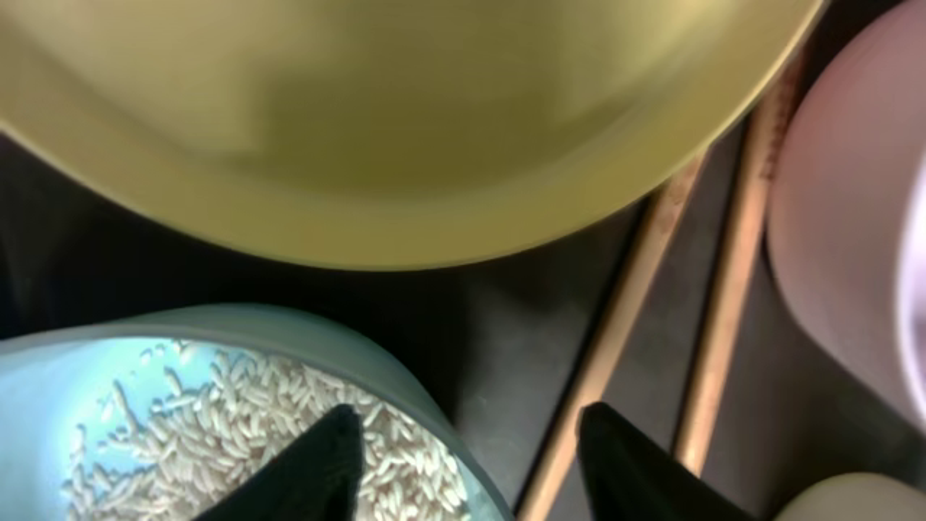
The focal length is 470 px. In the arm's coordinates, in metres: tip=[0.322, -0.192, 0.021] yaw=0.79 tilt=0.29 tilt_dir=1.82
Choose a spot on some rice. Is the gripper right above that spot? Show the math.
Rice: at (220, 427)
Where the gripper would land: (446, 371)
Offset right in the image ~ -0.052 m
Offset up in the image ~ -0.005 m
Image right, in the arm's axes = (cos(yaw), sin(yaw)) = (cos(0.79), sin(0.79)) = (0.704, 0.710)
Image up, in the arm's axes = (-sin(yaw), cos(yaw)) = (-0.710, 0.704)
Move = offset right * image right + offset up * image up = -0.052 * (0.704, 0.710) + (-0.005) * (-0.710, 0.704) = (-0.033, -0.040) m
Target = tip + move = (0.322, -0.192) + (-0.033, -0.040) = (0.289, -0.232) m
Length of the move = sqrt((-0.033)**2 + (-0.040)**2) = 0.052 m
Lined up (within 0.02 m)? 0.052 >= 0.02, so no
